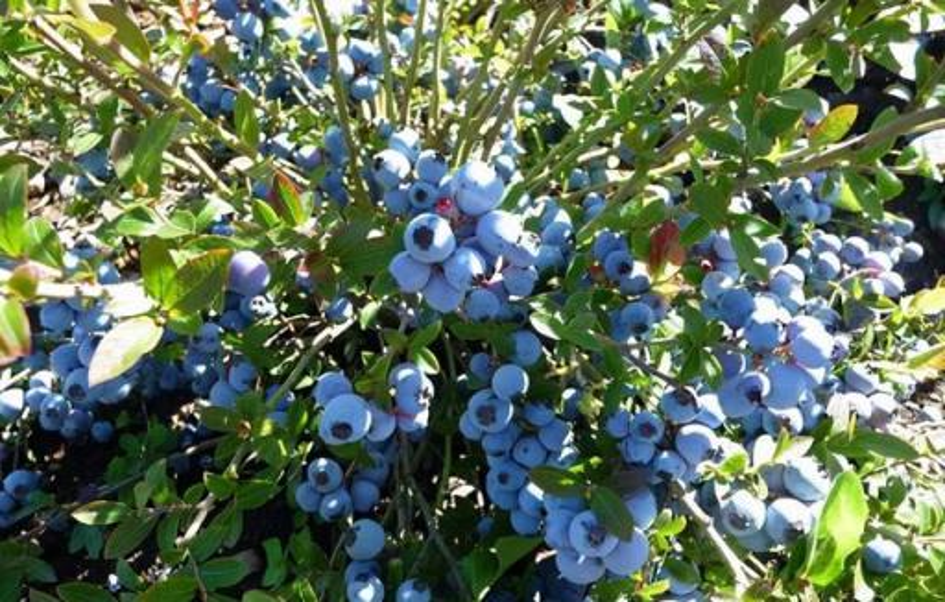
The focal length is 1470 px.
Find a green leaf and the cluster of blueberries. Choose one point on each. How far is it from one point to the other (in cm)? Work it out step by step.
Green leaf: pixel (837, 530), depth ~ 45.2 cm
Cluster of blueberries: pixel (460, 239), depth ~ 47.2 cm
Difference across the image ~ 14.7 cm
Depth difference = 47.2 - 45.2 = 2.0 cm
Distance = sqrt(difference across the image**2 + depth difference**2) = sqrt(14.7**2 + 2.0**2) = 14.8 cm
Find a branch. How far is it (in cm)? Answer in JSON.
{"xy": [718, 543], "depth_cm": 52.0}
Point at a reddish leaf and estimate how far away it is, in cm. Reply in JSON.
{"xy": [665, 248], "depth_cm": 52.5}
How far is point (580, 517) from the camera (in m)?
0.49
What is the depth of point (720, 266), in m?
0.55
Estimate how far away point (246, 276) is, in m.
0.47
